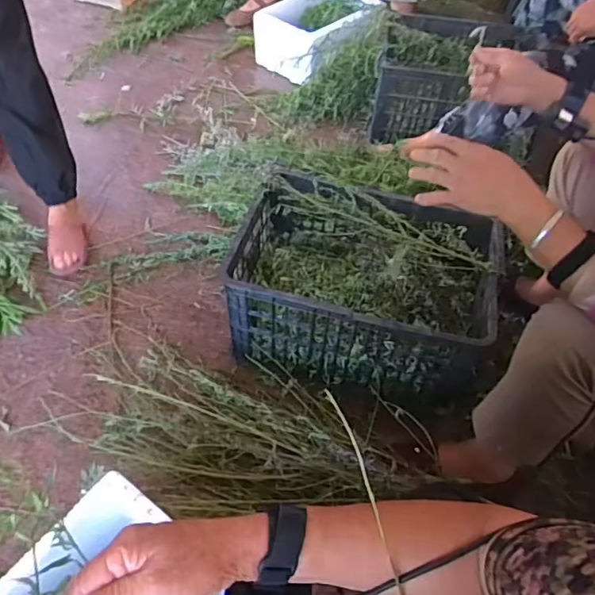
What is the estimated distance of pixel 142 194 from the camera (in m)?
1.513

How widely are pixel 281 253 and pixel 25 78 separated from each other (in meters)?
0.647

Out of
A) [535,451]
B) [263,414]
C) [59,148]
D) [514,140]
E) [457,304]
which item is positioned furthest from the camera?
[514,140]

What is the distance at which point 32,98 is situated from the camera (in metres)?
1.156

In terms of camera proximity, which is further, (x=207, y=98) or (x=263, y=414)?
(x=207, y=98)

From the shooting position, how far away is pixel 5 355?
116.8cm

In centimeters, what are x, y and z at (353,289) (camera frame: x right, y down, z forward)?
(10.8, -1.5, 104.7)

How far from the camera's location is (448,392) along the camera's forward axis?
3.619ft

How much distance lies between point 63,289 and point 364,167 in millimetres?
809

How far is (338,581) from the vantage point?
40.0 cm

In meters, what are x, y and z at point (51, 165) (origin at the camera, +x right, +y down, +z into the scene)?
(-0.569, -0.306, 1.253)

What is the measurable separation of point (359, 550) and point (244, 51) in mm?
2027

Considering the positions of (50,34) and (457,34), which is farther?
(50,34)

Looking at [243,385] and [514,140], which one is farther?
[514,140]

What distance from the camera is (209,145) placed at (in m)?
1.638

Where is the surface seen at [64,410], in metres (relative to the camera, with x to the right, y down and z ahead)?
(-0.460, 0.223, 1.068)

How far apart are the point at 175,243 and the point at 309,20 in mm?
1082

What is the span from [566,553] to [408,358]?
2.362ft

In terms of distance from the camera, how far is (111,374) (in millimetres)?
1152

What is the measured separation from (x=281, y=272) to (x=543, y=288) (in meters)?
0.564

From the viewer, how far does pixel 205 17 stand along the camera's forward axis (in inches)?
86.22

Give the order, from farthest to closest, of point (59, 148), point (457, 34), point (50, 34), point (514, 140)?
point (50, 34), point (457, 34), point (514, 140), point (59, 148)

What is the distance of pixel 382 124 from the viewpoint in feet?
5.265
